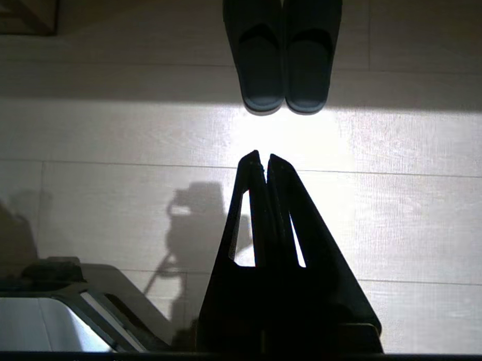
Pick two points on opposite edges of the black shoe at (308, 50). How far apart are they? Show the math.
True span ≈ 8.9 cm
Edge pixels: (285, 50), (334, 50)
Apparent span = 334 - 285 = 49 px
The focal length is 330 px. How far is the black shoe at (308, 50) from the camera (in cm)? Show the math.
Distance from the camera = focal length * true span / apparent span = 330 * 8.9 / 49 = 59.9 cm
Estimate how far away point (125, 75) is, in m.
0.639
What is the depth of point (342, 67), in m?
0.632
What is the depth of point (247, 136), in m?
0.625
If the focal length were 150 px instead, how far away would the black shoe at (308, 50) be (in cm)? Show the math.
Distance from the camera = focal length * true span / apparent span = 150 * 8.9 / 49 = 27.2 cm
